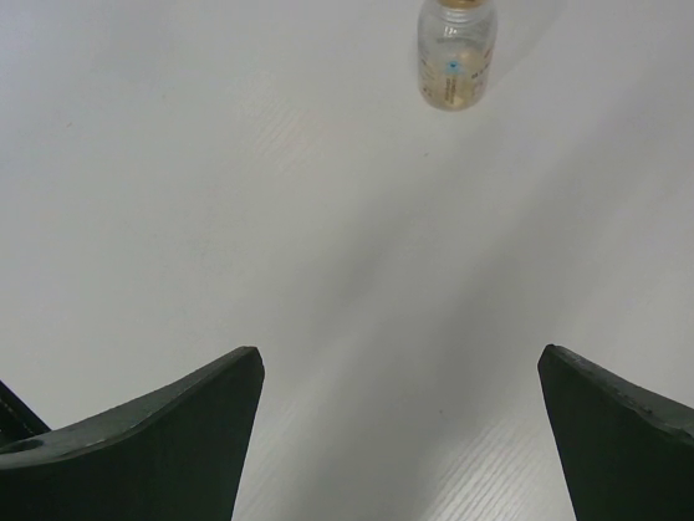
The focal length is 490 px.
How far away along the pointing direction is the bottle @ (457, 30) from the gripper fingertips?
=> 22.5 cm
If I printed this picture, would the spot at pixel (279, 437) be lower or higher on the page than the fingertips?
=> lower
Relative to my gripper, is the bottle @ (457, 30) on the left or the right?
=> right
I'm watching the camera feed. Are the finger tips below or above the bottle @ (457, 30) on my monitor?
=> below
